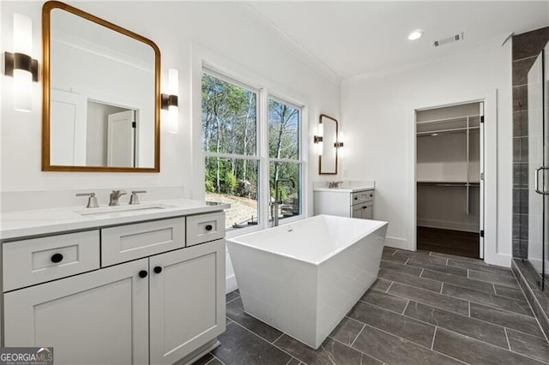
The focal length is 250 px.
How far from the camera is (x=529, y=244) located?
276 cm

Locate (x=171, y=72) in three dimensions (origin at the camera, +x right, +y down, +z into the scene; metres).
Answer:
(-0.77, -0.82, 1.86)

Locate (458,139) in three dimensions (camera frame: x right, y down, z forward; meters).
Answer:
(3.51, -0.83, 4.77)

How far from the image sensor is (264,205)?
2.80 metres

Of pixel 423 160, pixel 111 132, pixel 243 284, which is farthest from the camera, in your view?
pixel 423 160

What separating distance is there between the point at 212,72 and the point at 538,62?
3.18m

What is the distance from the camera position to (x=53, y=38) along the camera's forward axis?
4.51ft

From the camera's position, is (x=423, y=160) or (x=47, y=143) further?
(x=423, y=160)

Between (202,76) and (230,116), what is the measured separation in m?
0.44

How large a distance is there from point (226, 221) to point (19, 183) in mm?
1518

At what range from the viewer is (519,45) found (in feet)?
9.41

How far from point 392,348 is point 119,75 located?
2525 mm

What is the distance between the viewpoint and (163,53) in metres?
1.87

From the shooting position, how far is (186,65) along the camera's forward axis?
79.6 inches

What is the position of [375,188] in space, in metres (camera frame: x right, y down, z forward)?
(1.61, 0.10, 3.99)

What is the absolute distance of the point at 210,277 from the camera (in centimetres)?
151

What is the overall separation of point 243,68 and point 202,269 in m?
1.95

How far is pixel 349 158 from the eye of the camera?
4.25 m

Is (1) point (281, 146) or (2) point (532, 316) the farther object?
(1) point (281, 146)

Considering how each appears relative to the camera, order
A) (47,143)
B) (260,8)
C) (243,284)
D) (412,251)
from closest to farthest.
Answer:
(47,143)
(243,284)
(260,8)
(412,251)

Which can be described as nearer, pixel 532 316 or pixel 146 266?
pixel 146 266

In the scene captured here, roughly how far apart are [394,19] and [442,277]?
9.23ft

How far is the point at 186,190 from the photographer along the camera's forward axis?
201 cm
